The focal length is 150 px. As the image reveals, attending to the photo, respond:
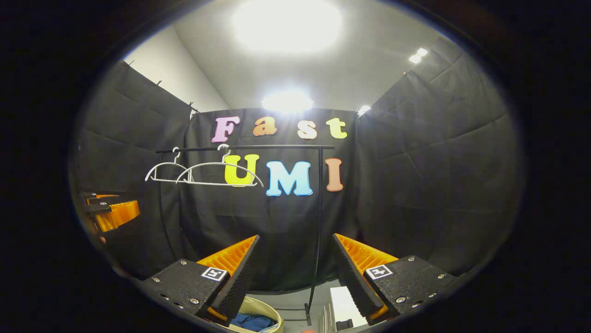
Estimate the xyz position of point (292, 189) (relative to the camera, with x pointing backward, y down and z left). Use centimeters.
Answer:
(-110.7, 17.0, 2.7)

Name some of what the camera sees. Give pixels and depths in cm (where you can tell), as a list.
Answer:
- blue clothes (251, 321)
- hamper (271, 315)
- rail (277, 147): 57.2 cm
- hangers (216, 171)

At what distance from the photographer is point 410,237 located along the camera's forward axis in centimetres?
54.0

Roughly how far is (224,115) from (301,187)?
3.638ft

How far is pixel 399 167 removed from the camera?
2.401 feet

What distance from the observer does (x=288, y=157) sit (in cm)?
119.2

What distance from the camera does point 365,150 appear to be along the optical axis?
3.741 ft

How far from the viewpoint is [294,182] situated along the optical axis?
112.5 cm

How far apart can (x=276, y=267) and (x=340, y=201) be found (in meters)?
0.820

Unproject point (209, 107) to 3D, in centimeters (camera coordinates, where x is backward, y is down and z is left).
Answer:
(-241.9, -146.7, 180.6)

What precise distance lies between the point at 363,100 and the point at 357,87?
50.4 centimetres

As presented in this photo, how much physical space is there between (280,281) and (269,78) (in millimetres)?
3358

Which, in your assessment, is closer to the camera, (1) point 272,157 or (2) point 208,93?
(1) point 272,157

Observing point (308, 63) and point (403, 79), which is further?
point (308, 63)

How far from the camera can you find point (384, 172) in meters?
0.877

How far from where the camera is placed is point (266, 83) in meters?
2.426

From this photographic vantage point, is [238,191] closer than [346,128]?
Yes

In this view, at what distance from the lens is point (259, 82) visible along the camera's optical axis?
2.359 metres
